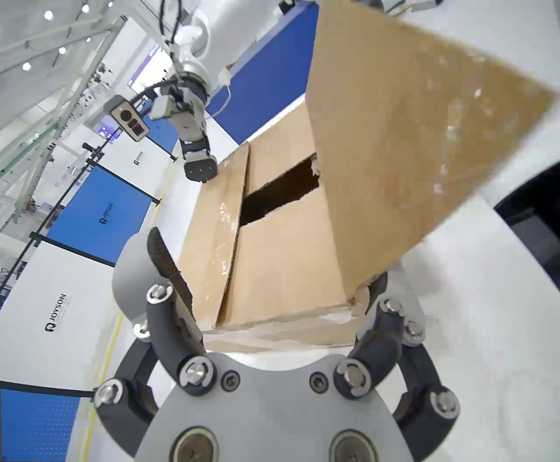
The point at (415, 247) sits 0.27 m from the camera.
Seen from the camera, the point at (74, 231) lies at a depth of 2.48 m.
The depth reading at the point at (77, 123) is 5.91 m.
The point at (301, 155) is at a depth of 0.25 m.
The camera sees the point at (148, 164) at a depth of 3.86 m.
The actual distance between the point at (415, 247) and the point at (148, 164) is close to 4.59 m.
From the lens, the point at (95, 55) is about 5.36 m away.
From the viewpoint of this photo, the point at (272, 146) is 0.31 m away.
